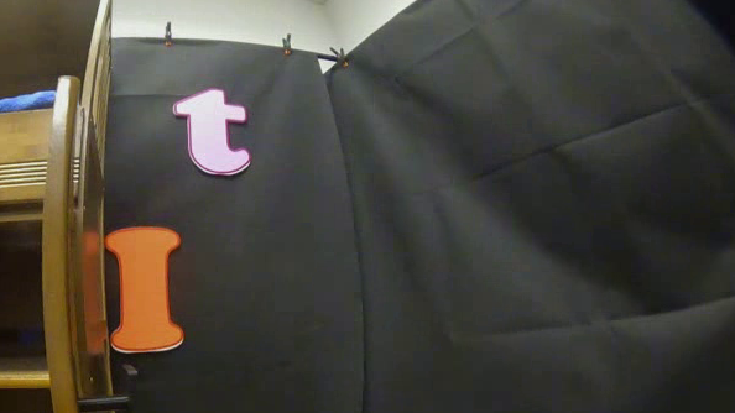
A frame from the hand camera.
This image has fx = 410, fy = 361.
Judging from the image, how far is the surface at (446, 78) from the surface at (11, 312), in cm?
About 113.4 centimetres, straight-line.
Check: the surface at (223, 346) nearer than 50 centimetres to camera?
No
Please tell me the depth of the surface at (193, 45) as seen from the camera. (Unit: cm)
That's 106.2 centimetres.
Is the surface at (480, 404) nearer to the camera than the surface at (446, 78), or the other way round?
Going with the surface at (480, 404).
